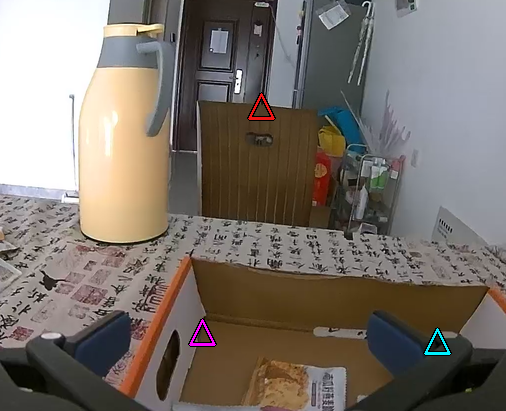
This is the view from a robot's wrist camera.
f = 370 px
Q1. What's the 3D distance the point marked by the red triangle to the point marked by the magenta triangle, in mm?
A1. Around 912 millimeters

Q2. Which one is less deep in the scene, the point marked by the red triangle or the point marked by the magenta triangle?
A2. The point marked by the magenta triangle

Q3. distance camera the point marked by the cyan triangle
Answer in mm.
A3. Around 95 millimeters

